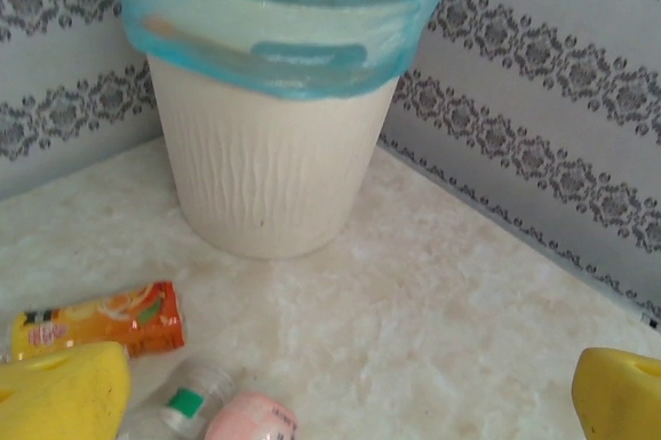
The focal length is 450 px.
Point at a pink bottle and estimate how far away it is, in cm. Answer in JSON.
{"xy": [253, 434], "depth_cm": 32.3}
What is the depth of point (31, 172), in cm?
53.1
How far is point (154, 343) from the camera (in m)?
0.385
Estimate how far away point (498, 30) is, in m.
0.572
